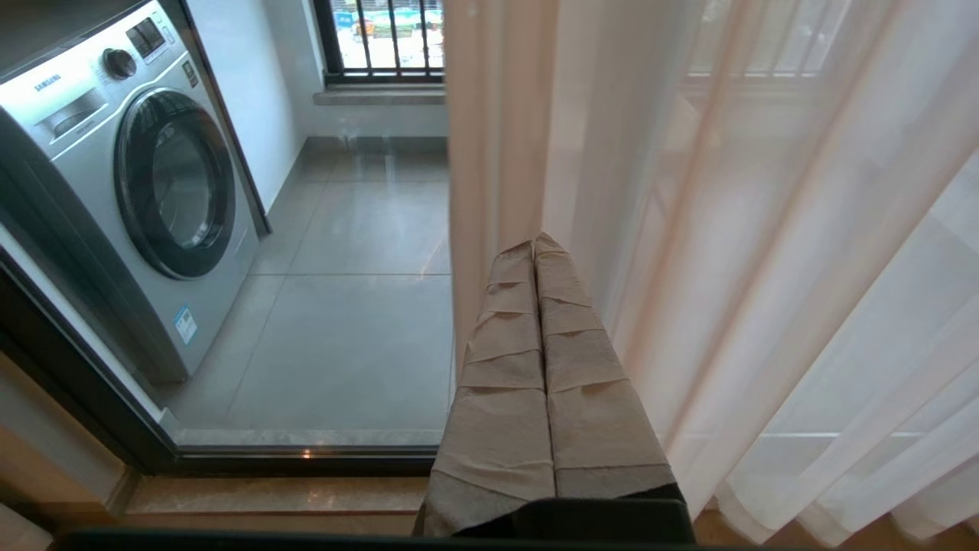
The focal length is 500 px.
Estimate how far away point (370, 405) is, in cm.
128.0
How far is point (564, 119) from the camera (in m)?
0.39
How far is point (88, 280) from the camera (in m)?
1.01
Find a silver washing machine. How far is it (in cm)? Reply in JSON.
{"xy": [110, 108], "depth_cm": 97.4}
